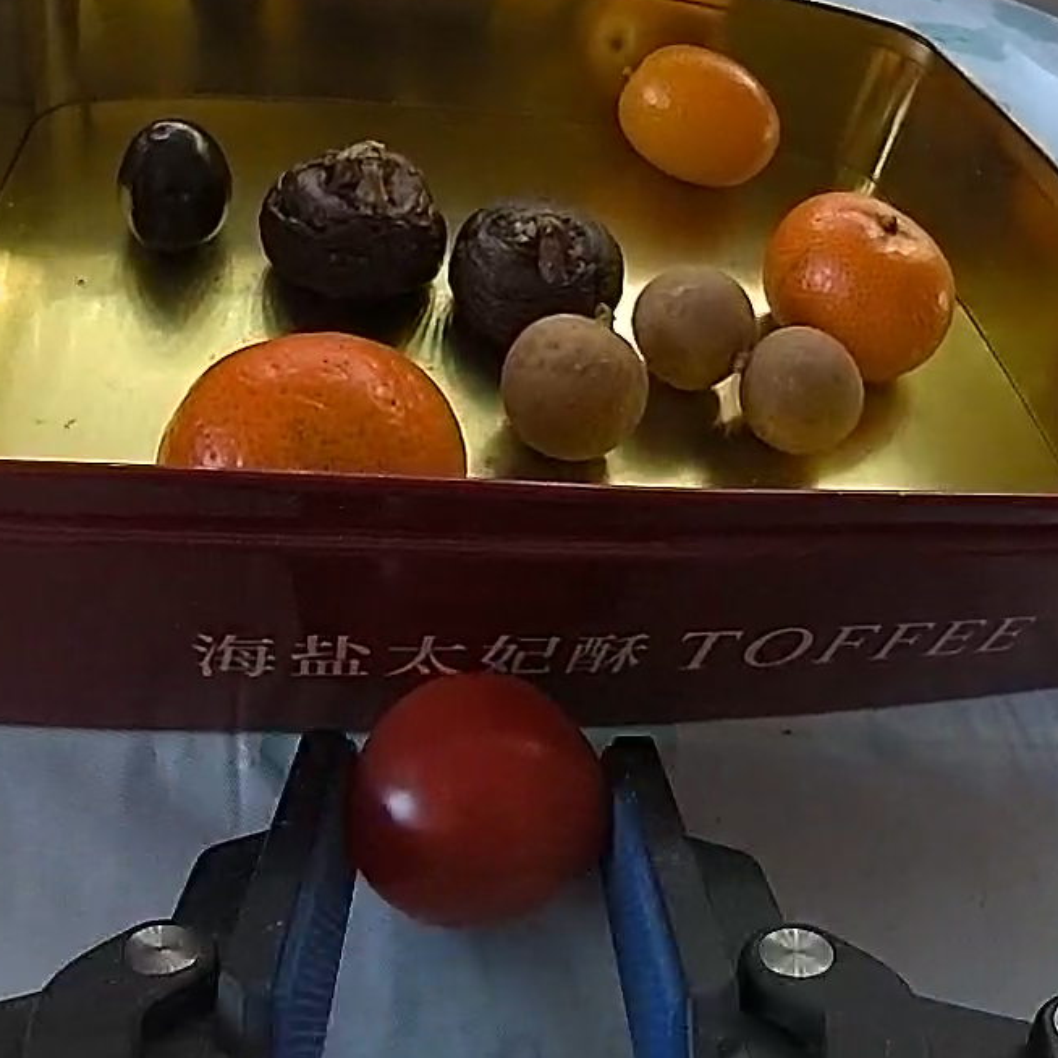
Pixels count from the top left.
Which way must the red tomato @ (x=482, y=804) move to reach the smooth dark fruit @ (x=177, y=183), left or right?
Left
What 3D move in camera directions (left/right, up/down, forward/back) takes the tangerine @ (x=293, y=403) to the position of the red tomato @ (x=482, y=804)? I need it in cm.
Right 2.3 cm, down 4.5 cm, back 1.5 cm
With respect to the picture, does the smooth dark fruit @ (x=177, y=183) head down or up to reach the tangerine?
Down
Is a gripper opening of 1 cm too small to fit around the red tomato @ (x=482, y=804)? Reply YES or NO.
YES
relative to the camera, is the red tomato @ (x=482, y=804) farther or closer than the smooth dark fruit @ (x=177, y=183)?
Closer
